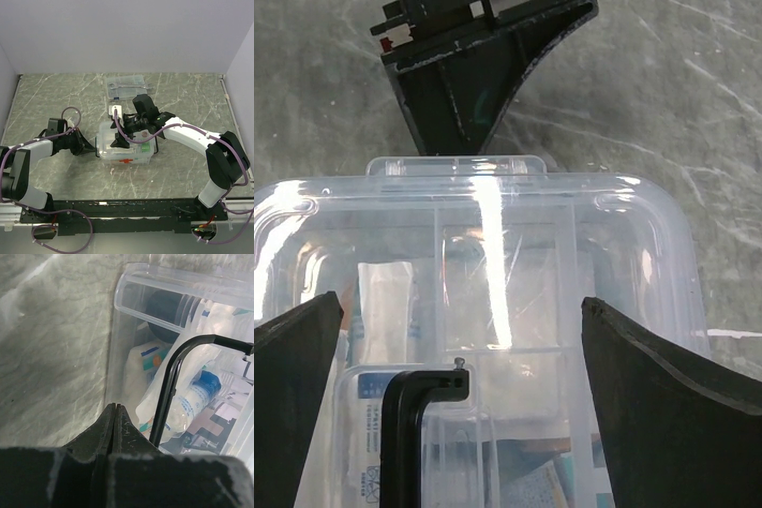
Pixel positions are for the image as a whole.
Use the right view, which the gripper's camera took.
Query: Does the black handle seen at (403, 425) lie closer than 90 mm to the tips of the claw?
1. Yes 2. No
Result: 1.
